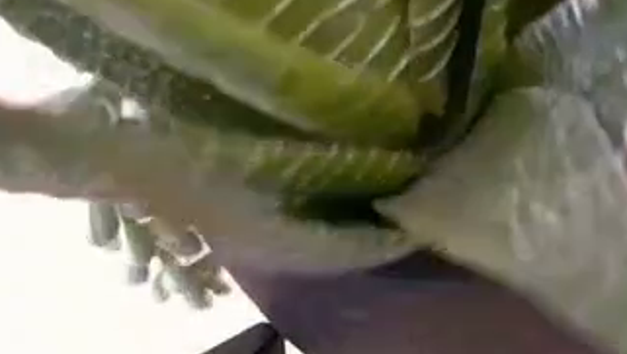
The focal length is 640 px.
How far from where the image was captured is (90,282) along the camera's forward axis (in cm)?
19.2

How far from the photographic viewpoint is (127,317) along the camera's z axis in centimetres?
18.3

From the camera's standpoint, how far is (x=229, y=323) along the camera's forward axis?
0.18 meters

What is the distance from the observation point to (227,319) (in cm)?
17.8

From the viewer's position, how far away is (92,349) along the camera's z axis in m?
0.18

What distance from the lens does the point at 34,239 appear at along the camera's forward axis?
0.20 m

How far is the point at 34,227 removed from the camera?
0.21m
